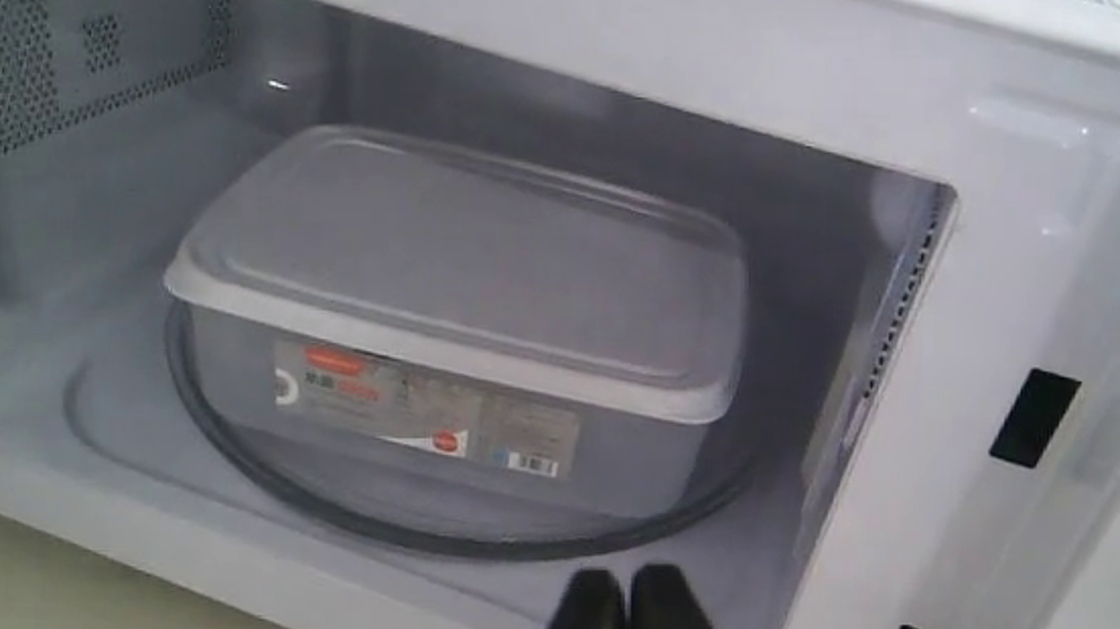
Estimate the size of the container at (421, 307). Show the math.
Actual size: about 18.4 cm
Edge pixels: (176, 259), (739, 373)
Size in the image = sqrt((739 - 176)^2 + (373 - 259)^2) = 574 px
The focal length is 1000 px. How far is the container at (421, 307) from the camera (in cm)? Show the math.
Depth = focal length * actual size / size in the image = 1000 * 18.4 / 574 = 32.1 cm
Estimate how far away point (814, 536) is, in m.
0.257
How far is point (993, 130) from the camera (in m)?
0.188
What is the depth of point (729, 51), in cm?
19.5
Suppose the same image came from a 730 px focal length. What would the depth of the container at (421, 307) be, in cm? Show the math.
Depth = focal length * actual size / size in the image = 730 * 18.4 / 574 = 23.4 cm
